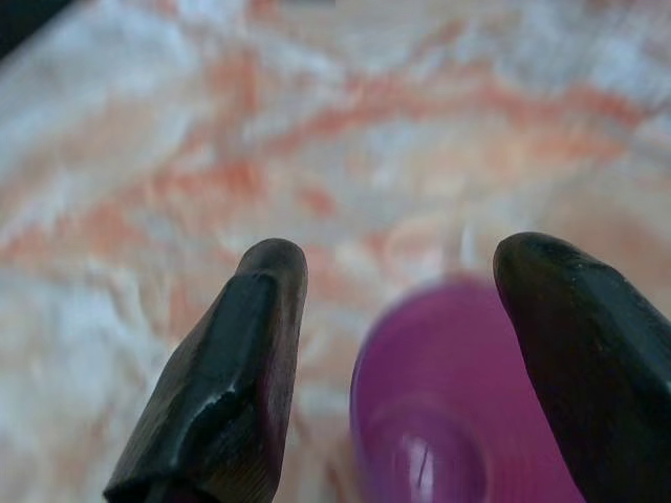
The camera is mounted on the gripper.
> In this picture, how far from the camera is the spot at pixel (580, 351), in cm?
6.8 centimeters
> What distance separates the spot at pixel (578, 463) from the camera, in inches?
2.8 inches
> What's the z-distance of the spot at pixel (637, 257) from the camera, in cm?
23.4 centimeters
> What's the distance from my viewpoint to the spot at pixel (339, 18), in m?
0.396 meters
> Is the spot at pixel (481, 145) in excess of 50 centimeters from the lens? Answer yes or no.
no
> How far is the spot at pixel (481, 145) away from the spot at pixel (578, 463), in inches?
9.5 inches
